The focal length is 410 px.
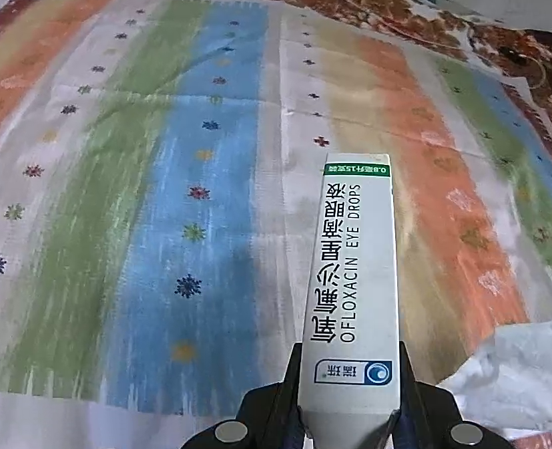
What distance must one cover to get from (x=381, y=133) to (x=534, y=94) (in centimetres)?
68.2

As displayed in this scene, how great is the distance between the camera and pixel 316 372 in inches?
3.67

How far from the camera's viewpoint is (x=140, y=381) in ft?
0.899

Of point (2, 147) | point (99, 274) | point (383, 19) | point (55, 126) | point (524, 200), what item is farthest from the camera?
point (383, 19)

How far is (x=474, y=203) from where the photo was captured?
0.514 m

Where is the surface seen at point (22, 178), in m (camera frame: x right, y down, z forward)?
(-0.273, -0.054, 0.375)

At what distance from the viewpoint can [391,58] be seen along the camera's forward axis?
789mm

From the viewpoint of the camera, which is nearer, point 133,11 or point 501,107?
point 133,11

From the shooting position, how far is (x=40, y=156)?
40.1 centimetres

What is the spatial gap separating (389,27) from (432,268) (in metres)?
0.742

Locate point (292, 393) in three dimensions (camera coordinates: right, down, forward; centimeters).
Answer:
(0.3, 4.0, 9.3)

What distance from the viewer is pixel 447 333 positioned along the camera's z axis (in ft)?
1.157

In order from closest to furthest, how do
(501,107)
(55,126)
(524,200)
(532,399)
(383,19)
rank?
(532,399) < (55,126) < (524,200) < (501,107) < (383,19)

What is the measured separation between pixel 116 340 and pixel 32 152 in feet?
0.842

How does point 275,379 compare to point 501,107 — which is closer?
point 275,379

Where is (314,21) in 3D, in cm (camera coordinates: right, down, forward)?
(6.6, -44.0, 80.9)

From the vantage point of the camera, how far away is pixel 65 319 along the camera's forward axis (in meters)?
0.291

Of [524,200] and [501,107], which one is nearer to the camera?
[524,200]

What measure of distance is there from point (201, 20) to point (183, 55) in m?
0.158

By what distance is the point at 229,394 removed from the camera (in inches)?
11.11

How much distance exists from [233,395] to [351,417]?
0.714 ft

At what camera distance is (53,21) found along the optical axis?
63.0 cm

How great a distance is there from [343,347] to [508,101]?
97.3 centimetres
